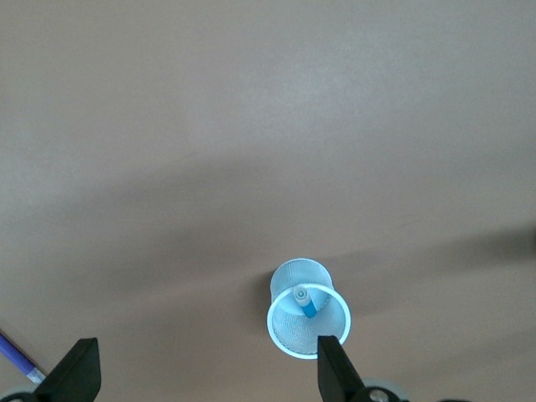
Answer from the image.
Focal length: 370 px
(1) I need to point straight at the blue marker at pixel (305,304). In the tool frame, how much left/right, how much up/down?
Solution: It's 108 mm right and 102 mm down.
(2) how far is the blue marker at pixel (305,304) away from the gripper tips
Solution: I'd put it at 341 mm.
